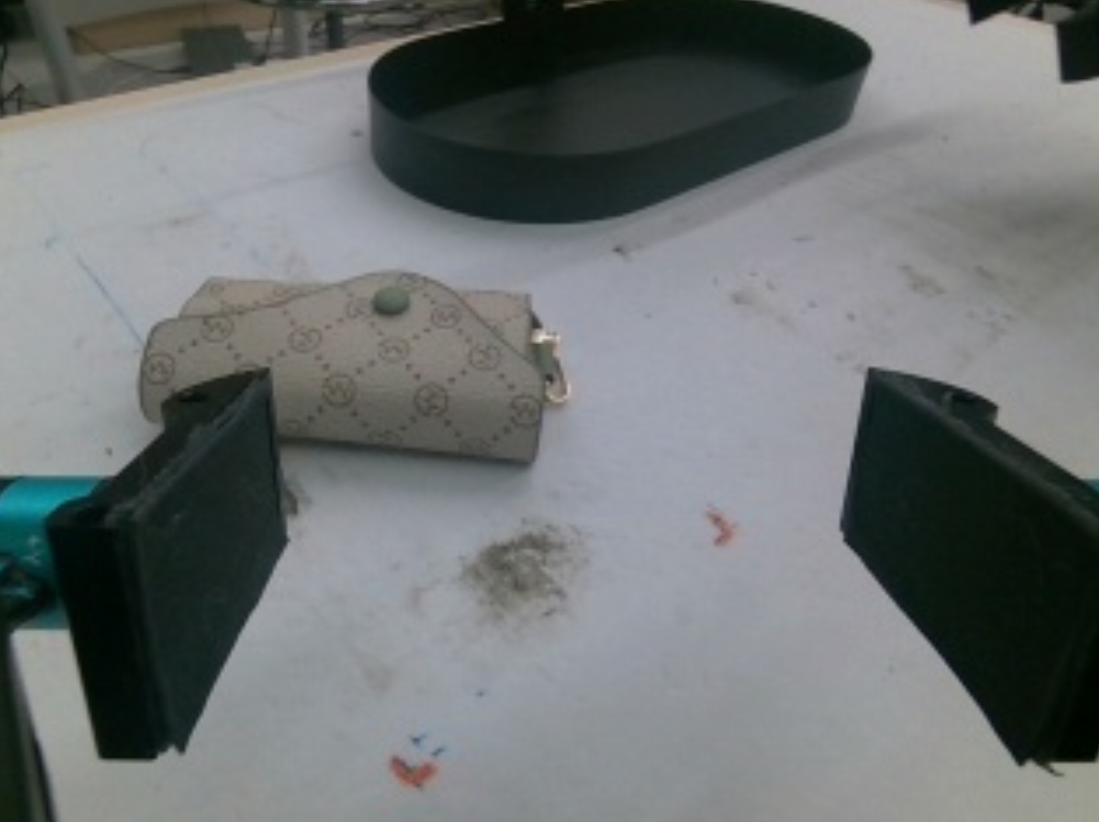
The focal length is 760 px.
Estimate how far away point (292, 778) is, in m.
0.150
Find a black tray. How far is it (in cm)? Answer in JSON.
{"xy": [554, 120], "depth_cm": 39.1}
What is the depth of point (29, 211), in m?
0.305
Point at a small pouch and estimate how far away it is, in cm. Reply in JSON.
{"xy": [411, 362], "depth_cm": 20.2}
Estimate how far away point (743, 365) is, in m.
0.252
